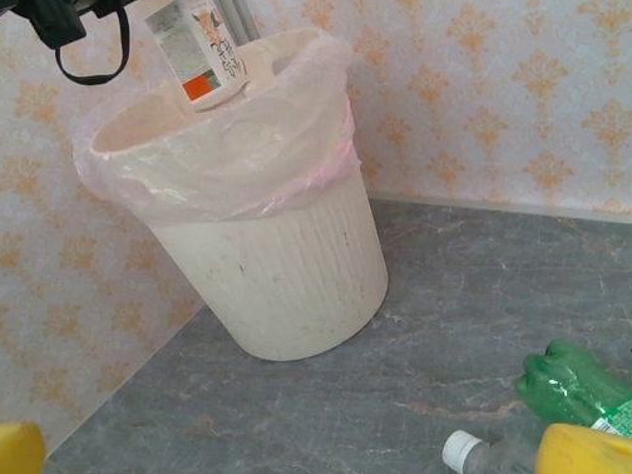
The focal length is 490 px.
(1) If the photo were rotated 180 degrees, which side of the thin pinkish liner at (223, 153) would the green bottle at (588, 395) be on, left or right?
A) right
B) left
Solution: B
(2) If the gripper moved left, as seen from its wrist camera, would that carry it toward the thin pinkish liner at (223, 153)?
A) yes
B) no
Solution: A
